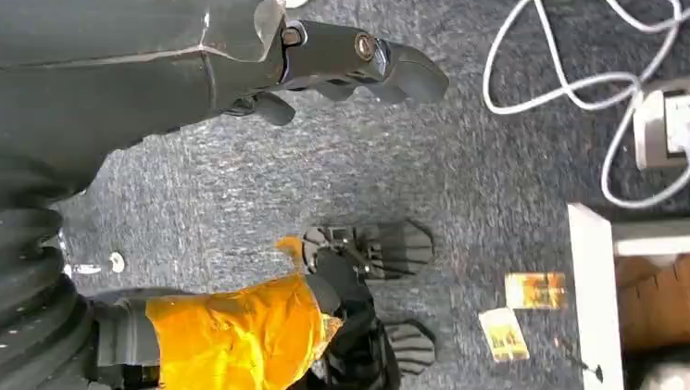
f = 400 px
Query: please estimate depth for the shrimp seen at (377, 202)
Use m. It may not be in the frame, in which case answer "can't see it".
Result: can't see it
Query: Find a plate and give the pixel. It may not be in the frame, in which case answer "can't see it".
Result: can't see it
